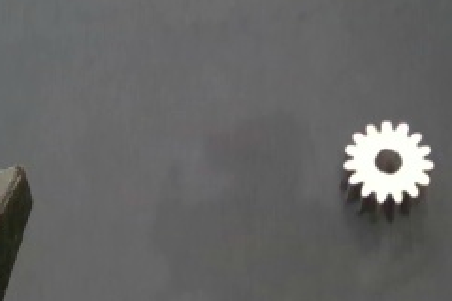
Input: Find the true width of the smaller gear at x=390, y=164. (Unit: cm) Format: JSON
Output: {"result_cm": 5.1}
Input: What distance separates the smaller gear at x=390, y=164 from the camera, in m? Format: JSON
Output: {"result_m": 0.366}
